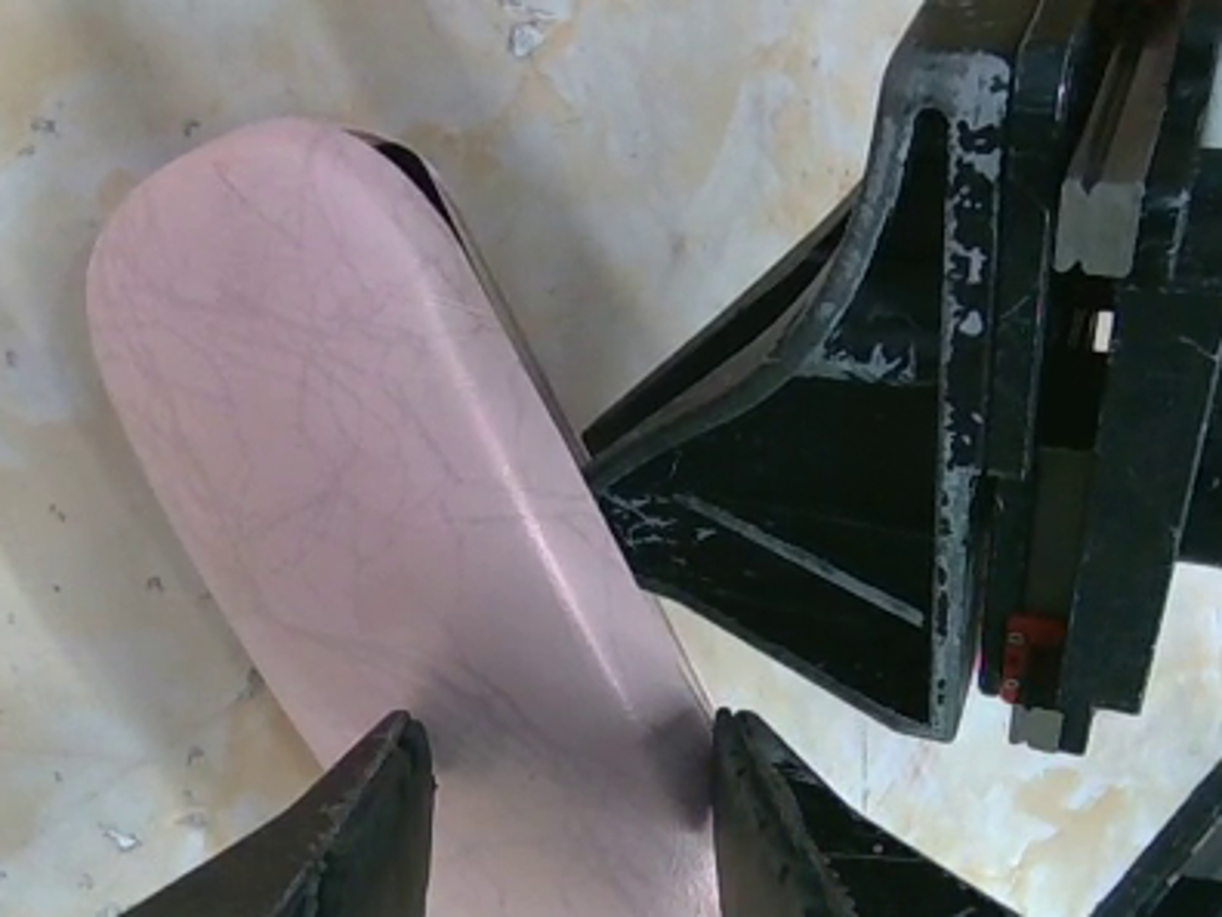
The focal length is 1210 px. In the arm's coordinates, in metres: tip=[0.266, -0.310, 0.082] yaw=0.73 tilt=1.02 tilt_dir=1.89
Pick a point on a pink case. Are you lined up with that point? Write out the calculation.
Pink case: pixel (340, 424)
Going straight down, the gripper lands at: (572, 743)
Error right in the picture ≈ -0.030 m
Error up in the picture ≈ 0.037 m
Picture right, in the arm's axes = (cos(yaw), sin(yaw)) = (cos(0.73), sin(0.73)) = (0.745, 0.667)
Picture up, in the arm's axes = (-sin(yaw), cos(yaw)) = (-0.667, 0.745)
Move = error right × picture right + error up × picture up = -0.030 × (0.745, 0.667) + 0.037 × (-0.667, 0.745) = (-0.047, 0.008) m
Goal = tip + move = (0.266, -0.310) + (-0.047, 0.008) = (0.219, -0.302) m
Length of the move = √((-0.047)² + 0.008²) = 0.048 m
Lined up (within 0.02 m)? 0.048 ≥ 0.02, so no
